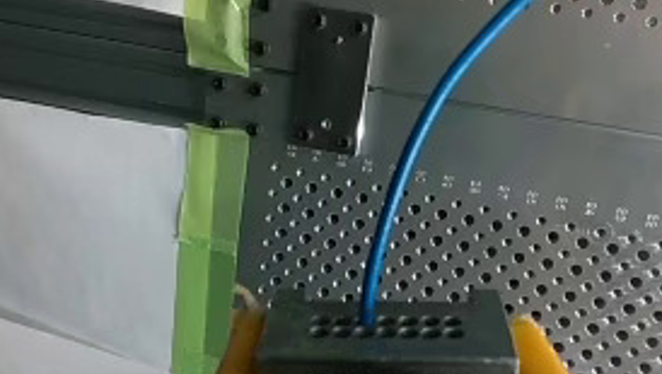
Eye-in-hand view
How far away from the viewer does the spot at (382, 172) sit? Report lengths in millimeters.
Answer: 528 mm.
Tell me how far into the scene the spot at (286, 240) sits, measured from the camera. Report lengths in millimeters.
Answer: 561 mm.
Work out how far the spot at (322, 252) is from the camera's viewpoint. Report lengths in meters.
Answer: 0.553 m.
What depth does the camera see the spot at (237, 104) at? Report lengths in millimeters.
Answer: 552 mm.
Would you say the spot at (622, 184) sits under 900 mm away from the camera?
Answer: Yes.
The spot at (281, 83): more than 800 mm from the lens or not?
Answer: No.
